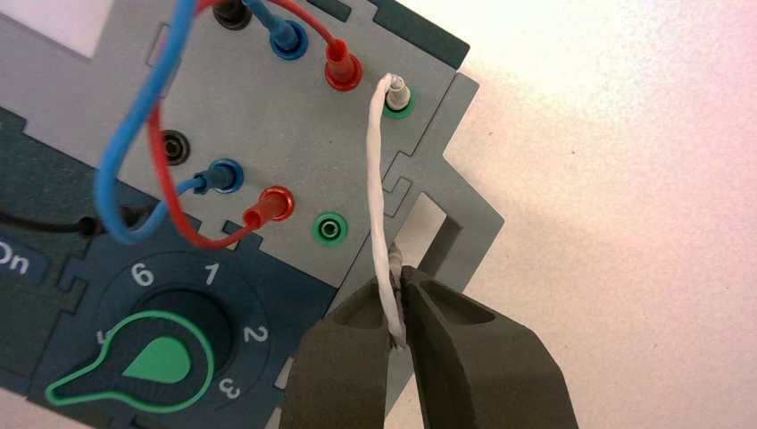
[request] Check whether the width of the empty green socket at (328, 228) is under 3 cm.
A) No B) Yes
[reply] B)
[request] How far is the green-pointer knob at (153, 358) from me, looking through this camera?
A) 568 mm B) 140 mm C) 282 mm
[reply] B)
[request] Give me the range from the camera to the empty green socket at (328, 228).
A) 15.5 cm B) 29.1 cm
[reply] A)
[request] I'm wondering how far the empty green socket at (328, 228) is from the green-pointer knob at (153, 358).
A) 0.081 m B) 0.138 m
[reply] A)
